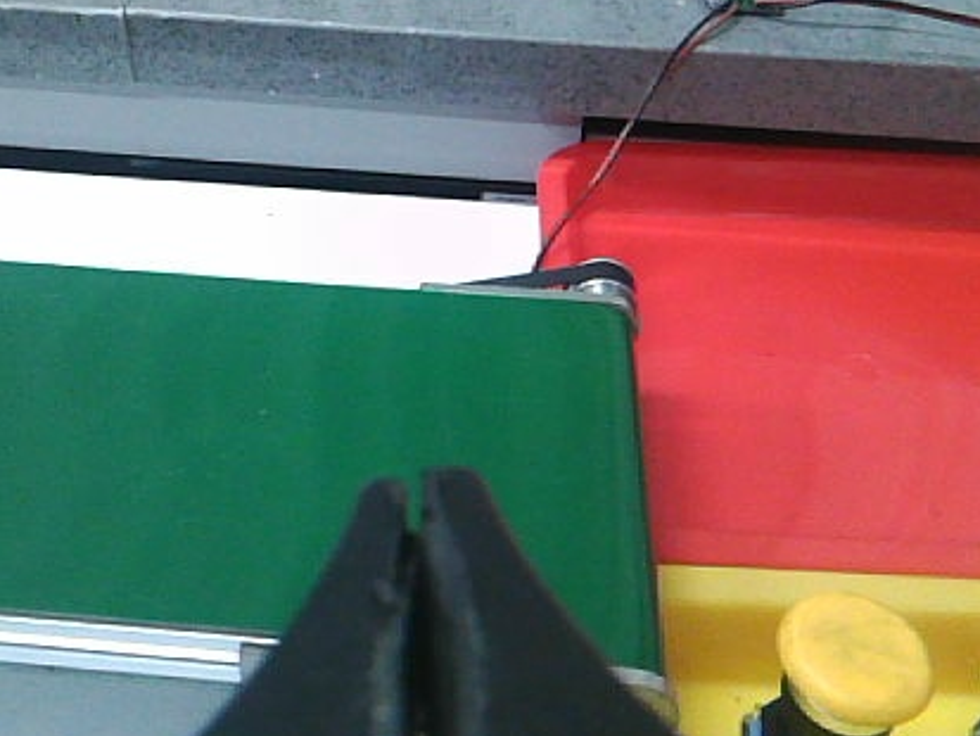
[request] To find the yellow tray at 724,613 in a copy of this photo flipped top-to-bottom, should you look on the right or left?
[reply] Right
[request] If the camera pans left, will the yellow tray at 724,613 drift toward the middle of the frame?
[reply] No
